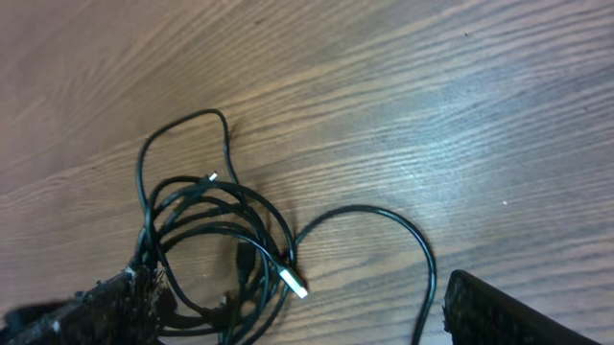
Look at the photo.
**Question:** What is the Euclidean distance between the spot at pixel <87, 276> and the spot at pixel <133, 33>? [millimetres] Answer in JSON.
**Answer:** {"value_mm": 300}

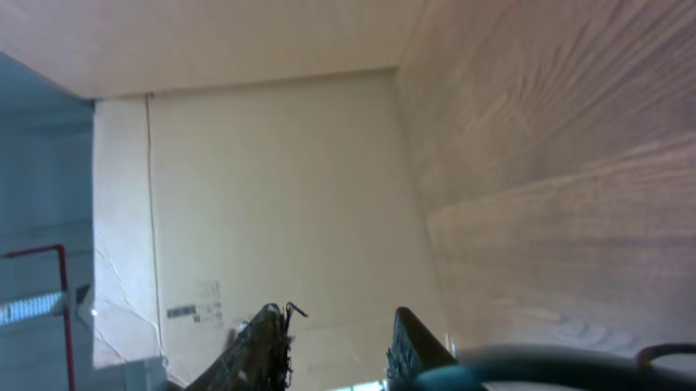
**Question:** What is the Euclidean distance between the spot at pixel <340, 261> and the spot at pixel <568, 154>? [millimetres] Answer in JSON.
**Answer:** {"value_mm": 605}

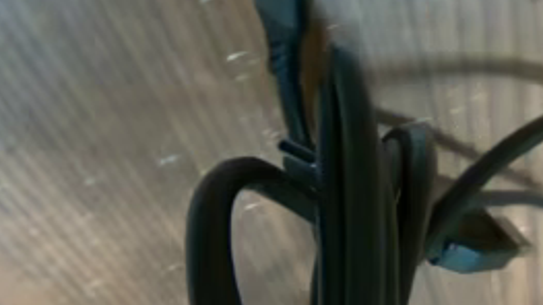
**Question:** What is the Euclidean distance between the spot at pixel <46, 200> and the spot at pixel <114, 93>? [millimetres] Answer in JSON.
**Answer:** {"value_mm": 31}

